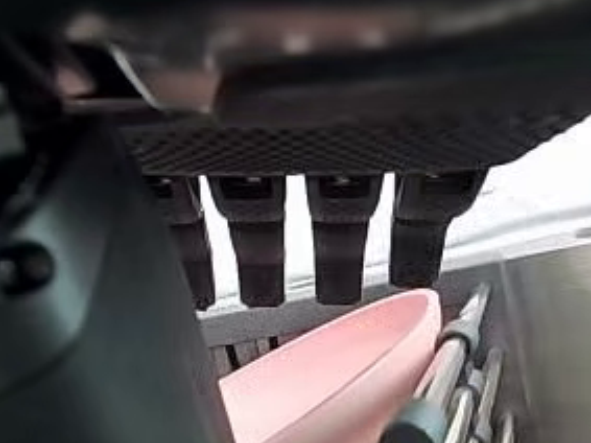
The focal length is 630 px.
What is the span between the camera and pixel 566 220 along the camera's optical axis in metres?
0.404

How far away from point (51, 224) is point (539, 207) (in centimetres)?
40.2

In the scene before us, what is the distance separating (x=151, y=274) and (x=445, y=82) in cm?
3.1

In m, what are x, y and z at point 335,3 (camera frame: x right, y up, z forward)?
(0.003, 0.015, 0.049)

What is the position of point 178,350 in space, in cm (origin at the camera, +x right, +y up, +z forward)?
(-1.1, -1.2, 5.9)

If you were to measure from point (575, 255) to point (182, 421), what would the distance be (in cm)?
25.1

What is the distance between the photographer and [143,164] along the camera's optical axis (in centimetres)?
8.2

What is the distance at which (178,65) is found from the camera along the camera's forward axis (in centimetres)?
5.5

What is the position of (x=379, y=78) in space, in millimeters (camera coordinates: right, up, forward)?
(7, 12, 57)

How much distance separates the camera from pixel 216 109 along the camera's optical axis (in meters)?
0.063

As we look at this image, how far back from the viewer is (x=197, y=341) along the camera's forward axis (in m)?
0.064

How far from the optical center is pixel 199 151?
0.080 meters

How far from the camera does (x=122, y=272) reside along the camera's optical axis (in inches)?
2.16

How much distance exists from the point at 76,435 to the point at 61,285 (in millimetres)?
12

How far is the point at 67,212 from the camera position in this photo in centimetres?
5.1

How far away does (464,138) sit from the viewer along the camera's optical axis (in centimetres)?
7.5

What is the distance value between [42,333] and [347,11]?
33 millimetres

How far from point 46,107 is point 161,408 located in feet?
0.090
